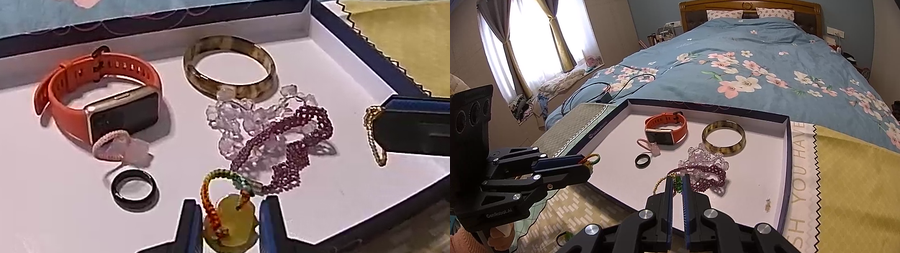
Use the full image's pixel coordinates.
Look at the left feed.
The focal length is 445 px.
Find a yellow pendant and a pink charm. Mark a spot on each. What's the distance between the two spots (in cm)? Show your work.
Yellow pendant: pixel (232, 233), depth ≈ 12.7 cm
Pink charm: pixel (119, 147), depth ≈ 22.3 cm
Gap in the image plane ≈ 5.9 cm
Depth gap = 22.3 - 12.7 = 9.6 cm
Distance = √(gap in the image plane² + depth gap²) = √(5.9² + 9.6²) = 11.3 cm
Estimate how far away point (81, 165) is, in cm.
22.0
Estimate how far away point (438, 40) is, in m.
0.394
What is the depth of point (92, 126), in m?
0.220
